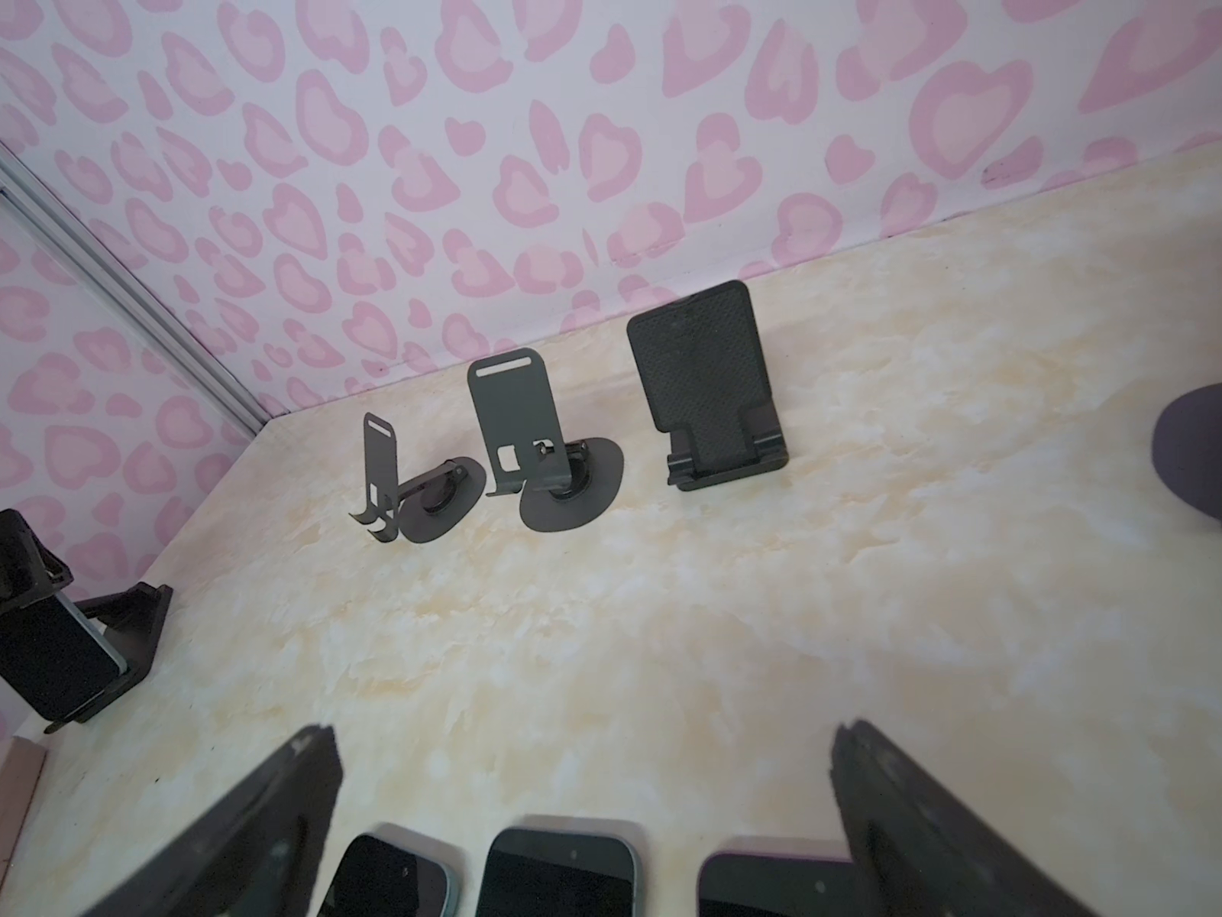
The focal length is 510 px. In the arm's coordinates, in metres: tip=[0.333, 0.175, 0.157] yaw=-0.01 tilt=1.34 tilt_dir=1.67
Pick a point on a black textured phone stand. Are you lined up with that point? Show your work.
Black textured phone stand: at (694, 341)
Where the gripper would land if lowered vertically: (753, 914)
Offset right in the picture: about 0.044 m, ignoring height (the point only appears left of the landing spot because of the viewpoint)
Offset up in the picture: about 0.217 m
Picture right, in the arm's axes = (cos(yaw), sin(yaw)) = (cos(-0.01), sin(-0.01)) = (1.000, -0.010)
Picture up, in the arm's axes = (-sin(yaw), cos(yaw)) = (0.010, 1.000)
Move = offset right * picture right + offset up * picture up = 0.044 * (1.000, -0.010) + 0.217 * (0.010, 1.000) = (0.046, 0.217) m
New position = tip + move = (0.333, 0.175) + (0.046, 0.217) = (0.379, 0.392) m
Distance to move = sqrt(0.046^2 + 0.217^2) = 0.222 m
Lined up (within 0.02 m)? 0.222 >= 0.02, so no
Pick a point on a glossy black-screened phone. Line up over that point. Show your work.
Glossy black-screened phone: at (389, 880)
Where the gripper would land if lowered vertically: (753, 914)
Offset right in the picture: about -0.160 m
Offset up in the picture: about 0.022 m
Picture right, in the arm's axes = (cos(yaw), sin(yaw)) = (cos(-0.01), sin(-0.01)) = (1.000, -0.010)
Picture up, in the arm's axes = (-sin(yaw), cos(yaw)) = (0.010, 1.000)
Move = offset right * picture right + offset up * picture up = -0.160 * (1.000, -0.010) + 0.022 * (0.010, 1.000) = (-0.160, 0.024) m
New position = tip + move = (0.333, 0.175) + (-0.160, 0.024) = (0.173, 0.199) m
Distance to move = sqrt((-0.160)^2 + 0.024^2) = 0.162 m
Already lined up (within 0.02 m)? 0.162 >= 0.02, so no
